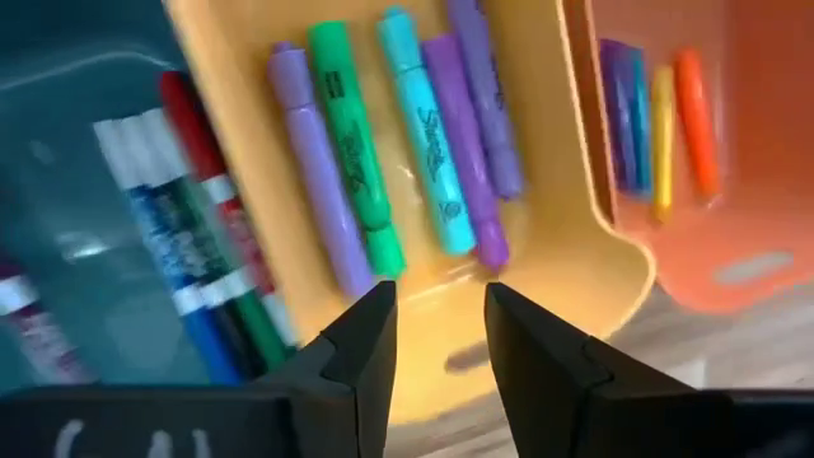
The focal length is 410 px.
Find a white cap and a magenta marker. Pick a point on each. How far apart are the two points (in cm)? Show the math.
White cap: pixel (108, 135), depth ≈ 17.4 cm
Magenta marker: pixel (289, 76), depth ≈ 18.0 cm
Offset across the image ≈ 8.1 cm
Depth offset = 18.0 - 17.4 = 0.6 cm
Distance = sqrt(offset across the image^2 + depth offset^2) = sqrt(8.1^2 + 0.6^2) = 8.1 cm
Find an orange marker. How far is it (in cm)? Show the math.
Location: (693, 107)
Opposite edges: (683, 50), (710, 199)
Apparent span = sqrt((710 - 683)^2 + (199 - 50)^2) = 151 px
Physical span ≈ 9.5 cm
Depth = focal length * physical span / apparent span = 410 * 9.5 / 151 = 25.8 cm
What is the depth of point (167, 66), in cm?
18.3
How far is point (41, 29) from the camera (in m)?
0.171
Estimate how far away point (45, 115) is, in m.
0.183
